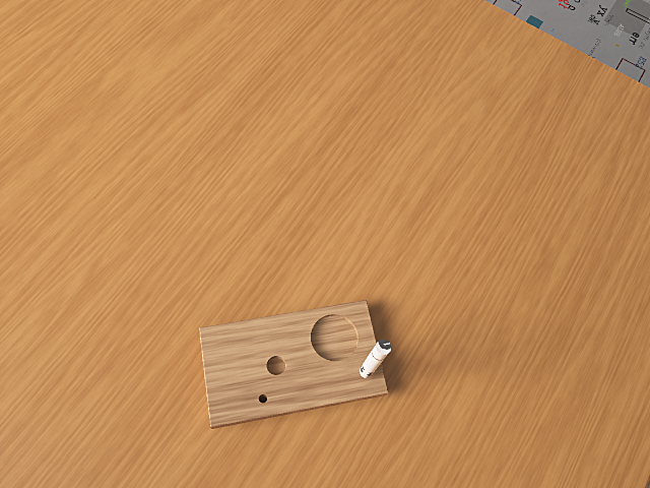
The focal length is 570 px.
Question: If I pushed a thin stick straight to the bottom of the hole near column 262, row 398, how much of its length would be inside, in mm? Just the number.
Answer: 7

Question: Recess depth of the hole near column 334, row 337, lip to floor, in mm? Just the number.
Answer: 4

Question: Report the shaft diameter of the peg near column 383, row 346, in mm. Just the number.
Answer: 8

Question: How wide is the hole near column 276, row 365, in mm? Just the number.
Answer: 11

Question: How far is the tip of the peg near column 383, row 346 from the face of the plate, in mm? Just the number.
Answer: 60

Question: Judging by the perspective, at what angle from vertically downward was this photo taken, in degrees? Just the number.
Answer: 24

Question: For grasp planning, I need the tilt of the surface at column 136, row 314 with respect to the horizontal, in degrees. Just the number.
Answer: 0

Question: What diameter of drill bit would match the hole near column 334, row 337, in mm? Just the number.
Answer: 29

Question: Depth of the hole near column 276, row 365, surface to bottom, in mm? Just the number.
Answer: 5

